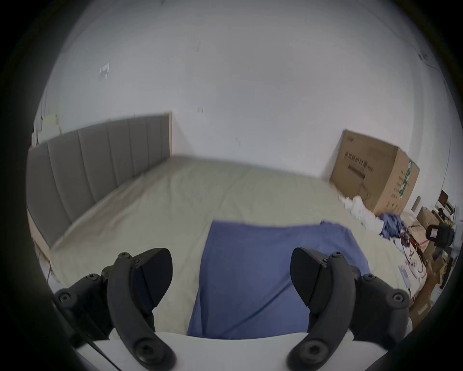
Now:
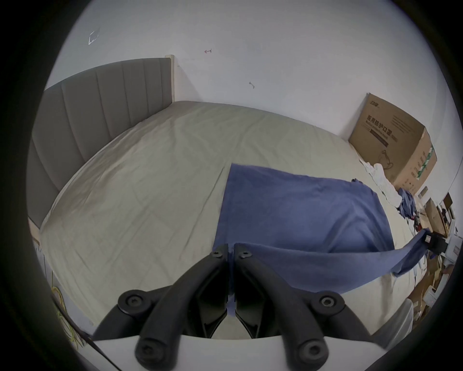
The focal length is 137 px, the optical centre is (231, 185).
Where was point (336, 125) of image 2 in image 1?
[316, 168]
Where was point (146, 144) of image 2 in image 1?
[148, 198]
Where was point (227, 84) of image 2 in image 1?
[217, 141]
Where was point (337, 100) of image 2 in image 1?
[315, 145]
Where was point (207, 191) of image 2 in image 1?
[193, 241]
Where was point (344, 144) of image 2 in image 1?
[323, 185]
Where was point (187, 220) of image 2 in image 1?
[178, 260]
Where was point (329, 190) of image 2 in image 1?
[296, 235]
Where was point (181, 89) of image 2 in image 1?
[178, 143]
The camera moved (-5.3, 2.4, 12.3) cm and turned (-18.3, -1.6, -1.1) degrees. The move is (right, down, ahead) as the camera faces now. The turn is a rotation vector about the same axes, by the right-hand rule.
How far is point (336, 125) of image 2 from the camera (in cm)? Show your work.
In image 1: (316, 168)
Lens distortion: too large to triangulate
Estimated depth: about 83.5 cm
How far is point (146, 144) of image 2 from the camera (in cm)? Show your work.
In image 1: (148, 198)
Lens distortion: too large to triangulate
Estimated depth: about 41.5 cm
